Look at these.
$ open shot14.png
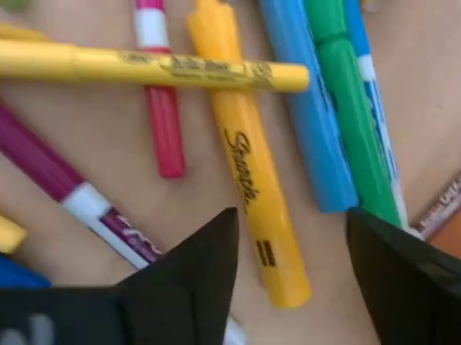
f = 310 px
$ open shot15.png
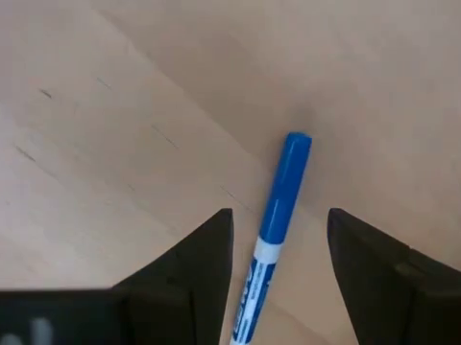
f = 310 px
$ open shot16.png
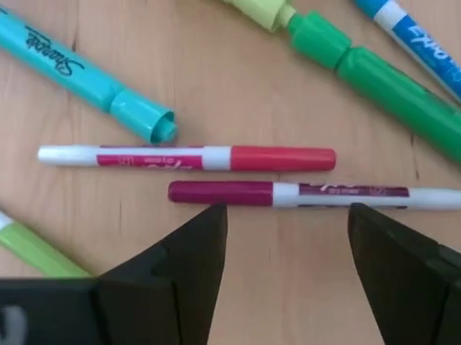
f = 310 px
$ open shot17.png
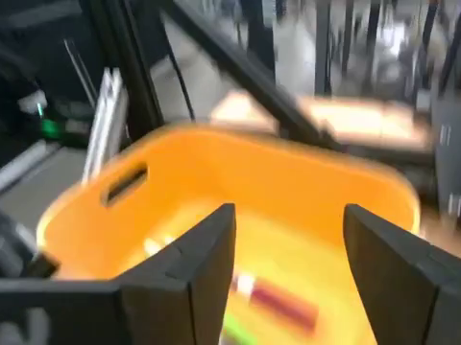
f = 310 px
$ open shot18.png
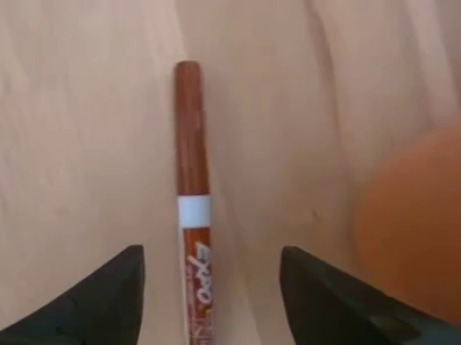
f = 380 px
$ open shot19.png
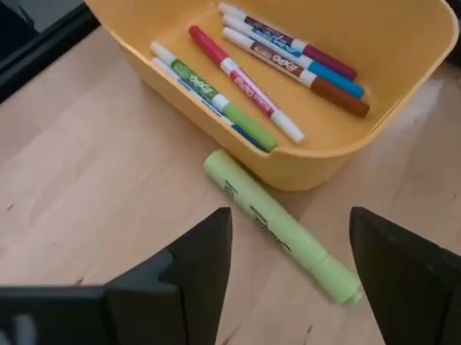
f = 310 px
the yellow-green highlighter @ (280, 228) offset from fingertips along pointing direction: 67 mm
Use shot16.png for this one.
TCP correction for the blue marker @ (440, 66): right by 76 mm, up by 51 mm
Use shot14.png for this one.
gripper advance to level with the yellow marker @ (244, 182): 15 mm
